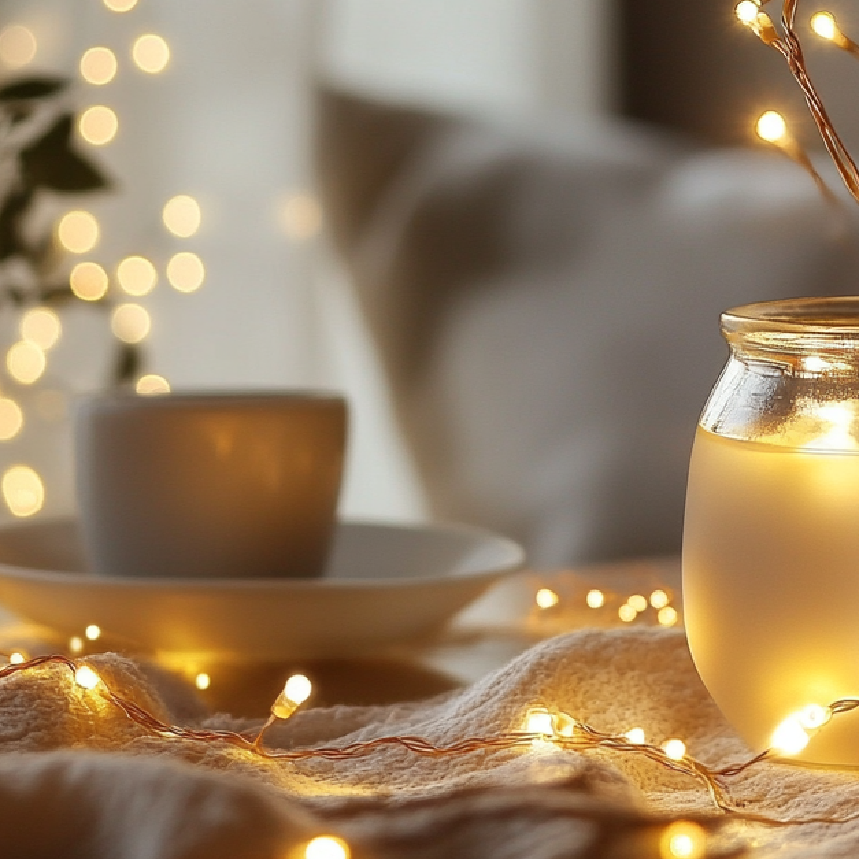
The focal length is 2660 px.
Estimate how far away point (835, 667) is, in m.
0.61
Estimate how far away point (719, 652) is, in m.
0.62
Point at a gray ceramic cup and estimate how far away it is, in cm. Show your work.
Location: (210, 482)
Endpoints: (77, 485), (341, 480)
Size in the image = √((341 − 77)² + (485 − 480)²) = 264 px
Real size ≈ 7.3 cm
Depth = focal length × real size / size in the image = 2660 × 7.3 / 264 = 73.6 cm
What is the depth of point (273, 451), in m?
0.74
